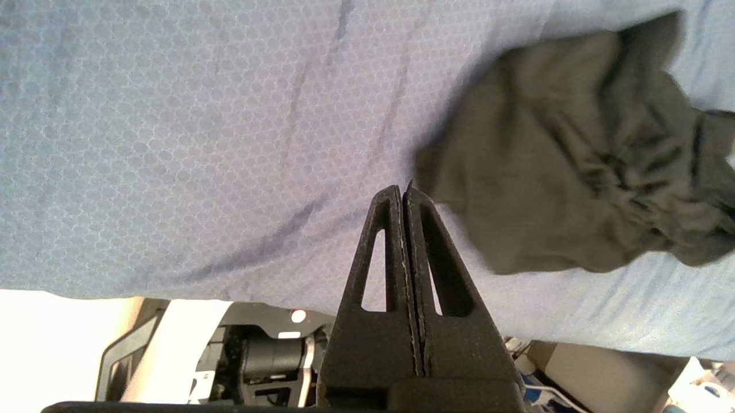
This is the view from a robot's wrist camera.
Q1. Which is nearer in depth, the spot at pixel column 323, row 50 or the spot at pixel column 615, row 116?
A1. spot at pixel column 323, row 50

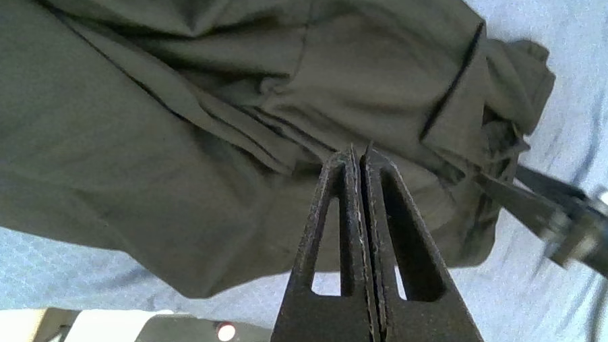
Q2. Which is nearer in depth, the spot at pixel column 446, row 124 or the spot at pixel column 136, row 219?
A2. spot at pixel column 136, row 219

